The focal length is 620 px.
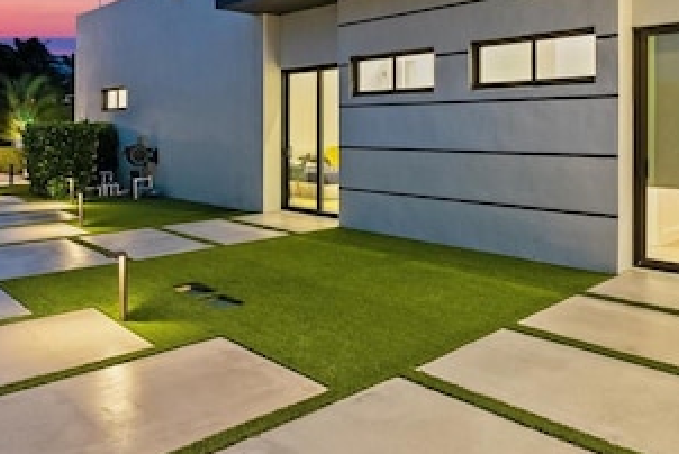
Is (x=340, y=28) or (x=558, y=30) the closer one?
(x=558, y=30)

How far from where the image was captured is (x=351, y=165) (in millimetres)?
8858

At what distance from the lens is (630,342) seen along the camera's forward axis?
14.2 ft

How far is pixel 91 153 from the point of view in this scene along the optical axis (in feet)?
43.0

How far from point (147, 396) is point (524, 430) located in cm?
194

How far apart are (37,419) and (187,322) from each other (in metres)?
1.55

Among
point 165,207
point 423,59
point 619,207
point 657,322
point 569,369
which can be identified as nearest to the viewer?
point 569,369

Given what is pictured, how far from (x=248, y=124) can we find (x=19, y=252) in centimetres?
443

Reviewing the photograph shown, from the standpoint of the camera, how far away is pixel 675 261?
6203 mm

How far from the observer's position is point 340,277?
6031mm

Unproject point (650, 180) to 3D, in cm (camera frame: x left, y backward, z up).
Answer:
(-311, -618, 49)

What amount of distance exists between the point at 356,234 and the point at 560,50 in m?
3.56

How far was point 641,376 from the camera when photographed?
378 centimetres

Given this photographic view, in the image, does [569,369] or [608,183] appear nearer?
[569,369]

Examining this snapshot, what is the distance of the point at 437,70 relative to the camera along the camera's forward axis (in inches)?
293

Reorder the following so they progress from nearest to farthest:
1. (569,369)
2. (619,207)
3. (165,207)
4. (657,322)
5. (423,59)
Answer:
(569,369) < (657,322) < (619,207) < (423,59) < (165,207)

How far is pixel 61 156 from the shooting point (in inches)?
498

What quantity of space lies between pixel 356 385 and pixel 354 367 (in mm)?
258

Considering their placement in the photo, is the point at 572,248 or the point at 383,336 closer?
the point at 383,336

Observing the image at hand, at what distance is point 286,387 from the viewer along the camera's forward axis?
11.7 feet

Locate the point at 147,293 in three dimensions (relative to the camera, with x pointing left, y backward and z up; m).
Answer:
(1.64, -5.41, -0.53)

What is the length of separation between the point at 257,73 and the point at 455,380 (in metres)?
7.63

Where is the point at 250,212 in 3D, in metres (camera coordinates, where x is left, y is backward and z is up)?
(1.49, -10.37, 0.30)
